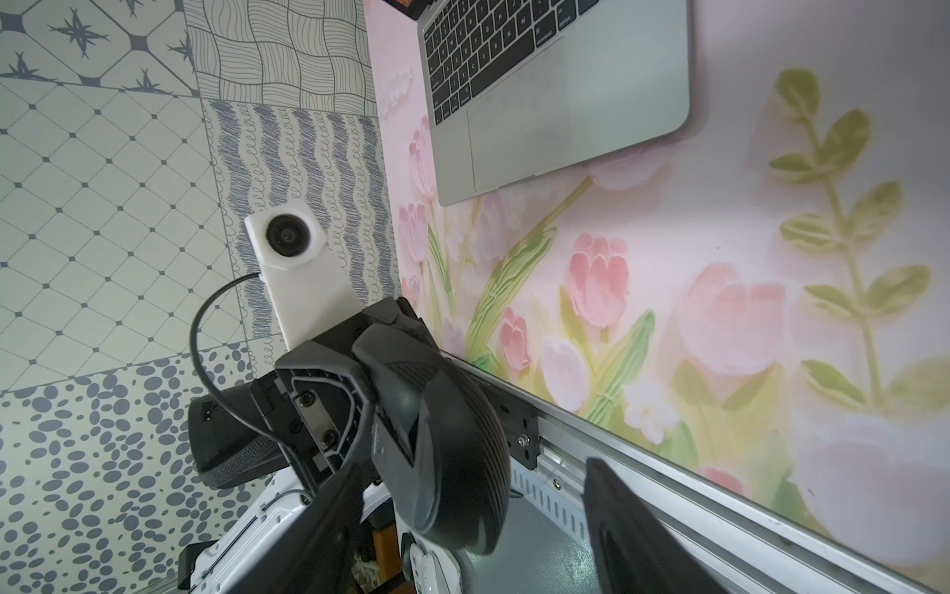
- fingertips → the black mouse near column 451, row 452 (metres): 0.010
